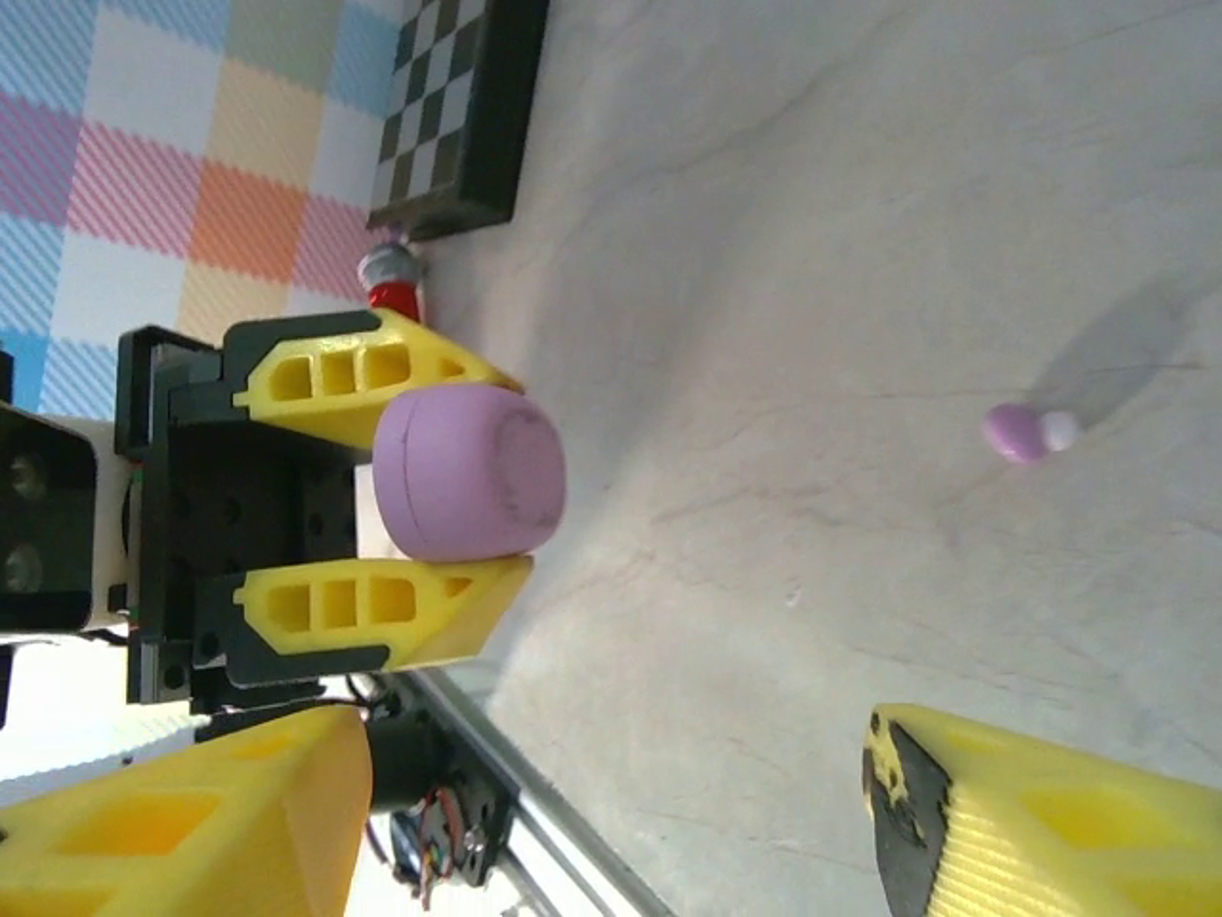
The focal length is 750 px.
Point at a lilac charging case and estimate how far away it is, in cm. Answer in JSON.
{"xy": [468, 459], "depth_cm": 15.3}
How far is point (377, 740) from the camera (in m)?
0.502
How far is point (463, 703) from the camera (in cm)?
51.8
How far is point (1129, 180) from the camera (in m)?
0.236
